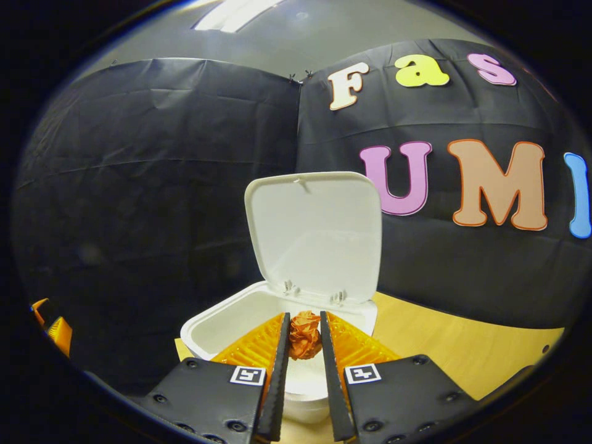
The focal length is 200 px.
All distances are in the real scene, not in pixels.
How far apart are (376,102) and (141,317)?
1.574 metres

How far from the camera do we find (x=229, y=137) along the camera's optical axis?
35.93 inches

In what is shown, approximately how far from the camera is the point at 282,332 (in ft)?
0.368

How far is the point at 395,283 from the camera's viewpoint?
2.240 feet

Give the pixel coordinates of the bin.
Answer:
(219,330)

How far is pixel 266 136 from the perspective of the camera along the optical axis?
1033 mm

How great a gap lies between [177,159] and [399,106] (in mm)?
964

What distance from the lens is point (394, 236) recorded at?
0.691m

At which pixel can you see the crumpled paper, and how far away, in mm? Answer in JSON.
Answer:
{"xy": [305, 335], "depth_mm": 119}

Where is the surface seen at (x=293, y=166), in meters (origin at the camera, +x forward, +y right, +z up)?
(1.161, -0.013, 0.371)

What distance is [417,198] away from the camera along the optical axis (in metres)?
0.604

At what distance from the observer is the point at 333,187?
212 millimetres

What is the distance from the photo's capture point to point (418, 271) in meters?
0.604

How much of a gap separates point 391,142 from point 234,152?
2.367ft

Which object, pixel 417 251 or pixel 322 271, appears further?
pixel 417 251

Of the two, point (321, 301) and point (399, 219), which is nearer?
point (321, 301)

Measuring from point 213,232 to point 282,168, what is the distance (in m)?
0.548

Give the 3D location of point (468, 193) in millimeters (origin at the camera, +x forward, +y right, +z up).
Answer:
(446, 516, 115)

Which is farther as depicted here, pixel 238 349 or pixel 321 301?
pixel 321 301
